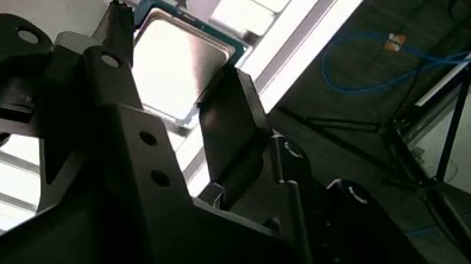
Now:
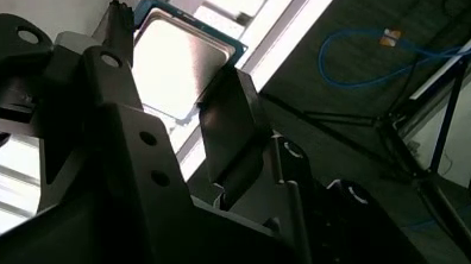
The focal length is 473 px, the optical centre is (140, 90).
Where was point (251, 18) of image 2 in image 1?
[260, 37]
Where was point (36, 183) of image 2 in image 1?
[29, 207]
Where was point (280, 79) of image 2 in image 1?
hidden
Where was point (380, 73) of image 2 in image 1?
[384, 78]
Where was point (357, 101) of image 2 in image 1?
[361, 106]
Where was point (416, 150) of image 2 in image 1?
[421, 156]
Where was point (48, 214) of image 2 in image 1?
on the gripper
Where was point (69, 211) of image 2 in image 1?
on the gripper
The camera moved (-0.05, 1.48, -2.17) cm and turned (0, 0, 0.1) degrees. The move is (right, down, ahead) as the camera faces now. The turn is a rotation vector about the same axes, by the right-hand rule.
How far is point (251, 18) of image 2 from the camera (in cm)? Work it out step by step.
In image 1: (260, 37)
Lens distortion: small
Without the rotation = (260, 37) rotated by (0, 0, -0.1) degrees = (260, 37)
Shift in y = 37 − 18 = 19 px
Pixels from centre = 37 − 90 = -53 px
Depth = (focal length × move down − pixels from centre × move ahead) ÷ shift = (473 × 1.48 − (-53) × (-2.17)) ÷ 19 = (700.04 − 115.01) ÷ 19 = 585.03 ÷ 19 = 30.8 cm
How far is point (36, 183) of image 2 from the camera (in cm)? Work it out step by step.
In image 1: (29, 207)
Lens distortion: small
Without the rotation = (29, 207) rotated by (0, 0, -0.1) degrees = (29, 207)
Shift in y = 207 − 183 = 24 px
Pixels from centre = 207 − 90 = 117 px
Depth = (focal length × move down − pixels from centre × move ahead) ÷ shift = (473 × 1.48 − 117 × (-2.17)) ÷ 24 = (700.04 − (-253.89)) ÷ 24 = 953.93 ÷ 24 = 39.7 cm
